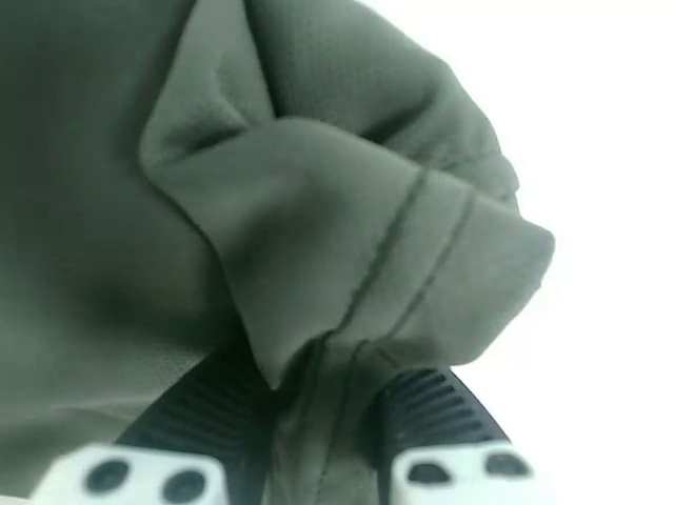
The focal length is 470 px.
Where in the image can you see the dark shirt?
(210,157)

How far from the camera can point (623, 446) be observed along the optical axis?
146mm

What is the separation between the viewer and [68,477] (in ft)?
0.228

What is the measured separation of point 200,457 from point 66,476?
19mm

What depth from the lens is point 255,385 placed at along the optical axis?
9.8 centimetres

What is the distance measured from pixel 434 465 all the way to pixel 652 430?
0.105 metres

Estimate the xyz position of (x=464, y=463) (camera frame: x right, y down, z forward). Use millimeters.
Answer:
(18, 33, 74)

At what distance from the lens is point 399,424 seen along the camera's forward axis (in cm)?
8.6

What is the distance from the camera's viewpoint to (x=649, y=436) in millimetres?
143

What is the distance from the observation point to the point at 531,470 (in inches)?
2.89

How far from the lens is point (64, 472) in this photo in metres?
0.070

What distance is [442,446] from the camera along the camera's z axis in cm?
8.0

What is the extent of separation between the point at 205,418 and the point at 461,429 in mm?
46

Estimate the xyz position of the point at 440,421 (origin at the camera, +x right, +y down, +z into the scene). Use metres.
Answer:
(0.017, 0.031, 0.087)
